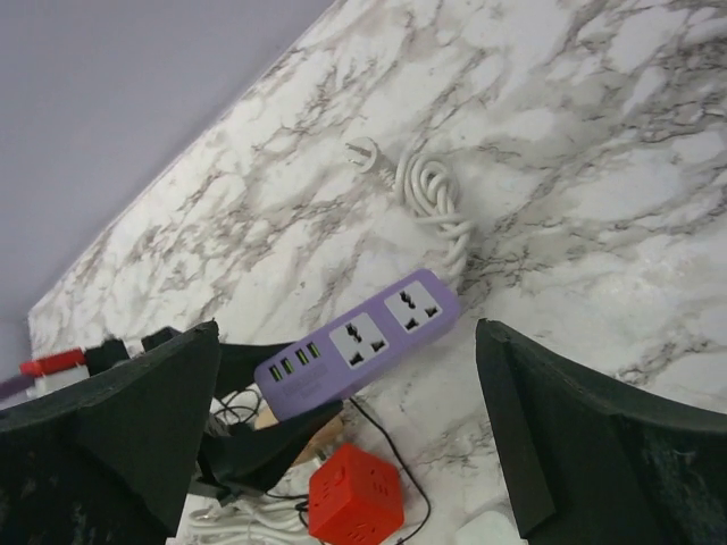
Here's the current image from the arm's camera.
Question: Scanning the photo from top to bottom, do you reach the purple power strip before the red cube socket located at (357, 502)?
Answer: Yes

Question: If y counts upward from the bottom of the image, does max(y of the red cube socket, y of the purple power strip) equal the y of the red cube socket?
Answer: No

